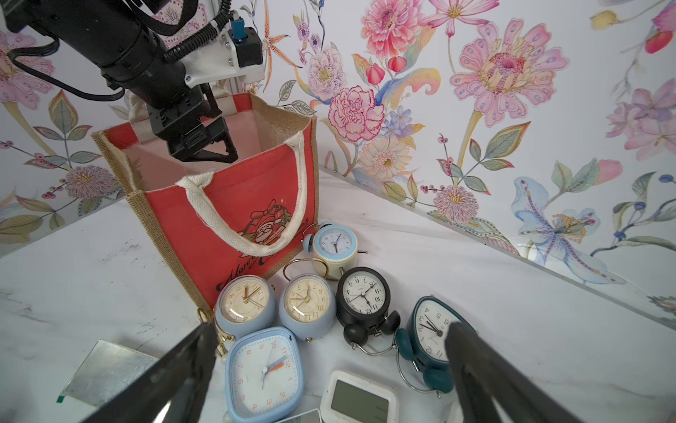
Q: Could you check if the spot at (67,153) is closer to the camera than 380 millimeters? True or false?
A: false
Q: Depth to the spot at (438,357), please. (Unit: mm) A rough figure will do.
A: 304
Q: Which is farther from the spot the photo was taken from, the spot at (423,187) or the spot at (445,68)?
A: spot at (423,187)
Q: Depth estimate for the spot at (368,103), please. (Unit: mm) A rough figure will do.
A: 545
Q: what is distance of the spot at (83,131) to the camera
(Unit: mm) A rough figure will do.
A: 545
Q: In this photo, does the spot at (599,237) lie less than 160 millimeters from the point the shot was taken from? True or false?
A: false
